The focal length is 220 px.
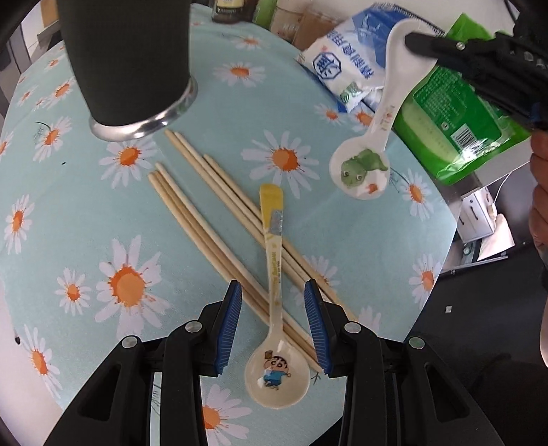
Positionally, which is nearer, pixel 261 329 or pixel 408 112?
pixel 261 329

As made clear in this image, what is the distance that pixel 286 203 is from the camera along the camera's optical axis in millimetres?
166

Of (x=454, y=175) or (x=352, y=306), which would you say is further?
(x=454, y=175)

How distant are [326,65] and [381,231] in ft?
0.66

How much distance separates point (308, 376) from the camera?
0.12m

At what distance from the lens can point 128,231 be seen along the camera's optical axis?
0.13m

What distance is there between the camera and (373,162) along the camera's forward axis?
0.10 meters

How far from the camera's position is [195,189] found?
15.2 cm

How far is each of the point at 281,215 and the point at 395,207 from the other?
124 mm

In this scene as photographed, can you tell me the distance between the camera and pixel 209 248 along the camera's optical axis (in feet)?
0.46

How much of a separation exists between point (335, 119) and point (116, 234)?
0.765 ft

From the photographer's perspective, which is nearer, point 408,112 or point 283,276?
point 283,276

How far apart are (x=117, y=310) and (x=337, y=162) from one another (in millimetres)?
163

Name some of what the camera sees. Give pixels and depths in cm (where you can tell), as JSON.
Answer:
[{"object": "tabletop", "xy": [79, 215]}, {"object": "chopsticks", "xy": [197, 218], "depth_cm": 14.4}, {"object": "cartoon spoon", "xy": [277, 374], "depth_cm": 11.7}, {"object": "black holder", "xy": [128, 55]}, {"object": "frog spoon", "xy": [365, 165], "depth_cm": 9.8}]

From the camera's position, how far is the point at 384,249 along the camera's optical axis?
175mm

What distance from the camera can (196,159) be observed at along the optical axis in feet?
0.52

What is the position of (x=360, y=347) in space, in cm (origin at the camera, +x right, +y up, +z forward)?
(3.0, -4.3, 6.2)

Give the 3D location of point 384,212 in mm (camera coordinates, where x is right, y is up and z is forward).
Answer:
(105, 11, 189)
